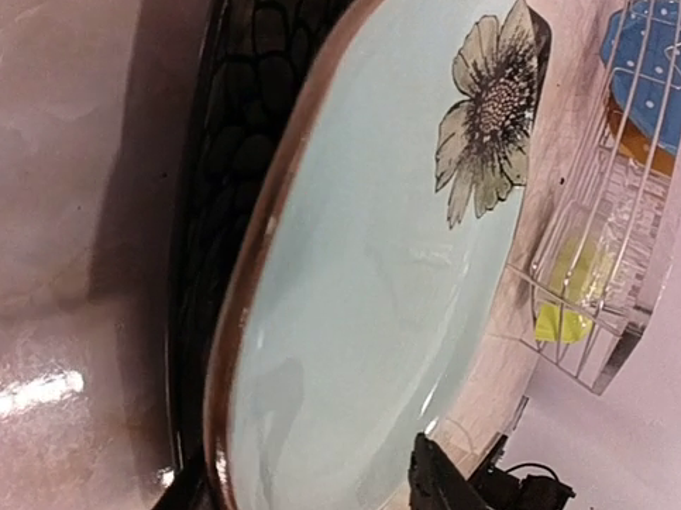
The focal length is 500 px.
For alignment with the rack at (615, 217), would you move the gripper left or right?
right
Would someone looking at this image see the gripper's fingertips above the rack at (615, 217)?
no
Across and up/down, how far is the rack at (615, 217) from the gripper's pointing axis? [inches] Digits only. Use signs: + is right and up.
9.5, -2.5
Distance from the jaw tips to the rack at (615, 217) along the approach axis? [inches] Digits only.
9.7
